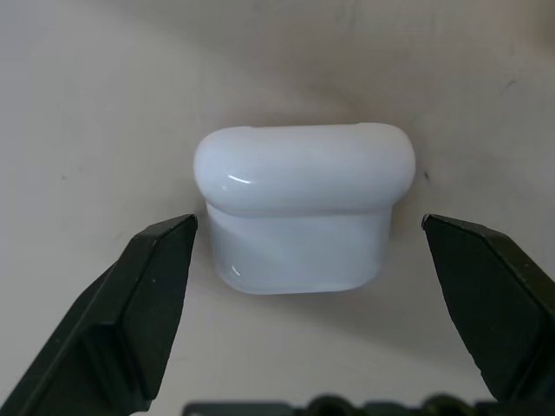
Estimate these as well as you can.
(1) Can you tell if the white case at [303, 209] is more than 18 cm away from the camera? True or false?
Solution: false
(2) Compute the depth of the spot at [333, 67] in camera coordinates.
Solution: 9 cm
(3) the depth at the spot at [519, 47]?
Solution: 9 cm
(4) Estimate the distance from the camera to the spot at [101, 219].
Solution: 10 cm
